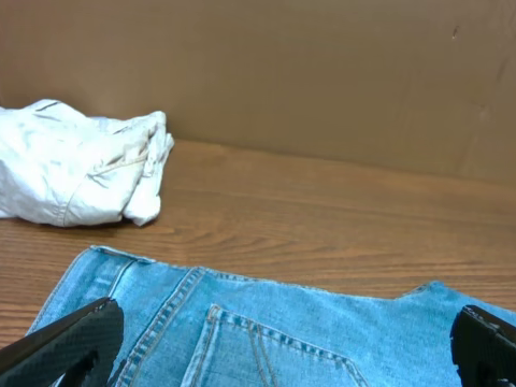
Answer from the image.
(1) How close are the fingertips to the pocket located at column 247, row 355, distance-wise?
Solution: about 18.2 cm
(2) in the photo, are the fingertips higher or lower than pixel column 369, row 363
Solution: higher
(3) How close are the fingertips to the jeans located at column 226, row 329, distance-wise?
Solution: about 19.7 cm
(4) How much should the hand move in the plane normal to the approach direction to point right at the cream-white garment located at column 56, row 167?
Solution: left by 24.7 cm, down by 6.2 cm
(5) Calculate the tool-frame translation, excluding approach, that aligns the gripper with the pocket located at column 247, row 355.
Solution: left by 3.2 cm, down by 14.5 cm
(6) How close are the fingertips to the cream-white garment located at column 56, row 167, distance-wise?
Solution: about 36.9 cm
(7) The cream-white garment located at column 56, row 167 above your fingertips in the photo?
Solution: yes
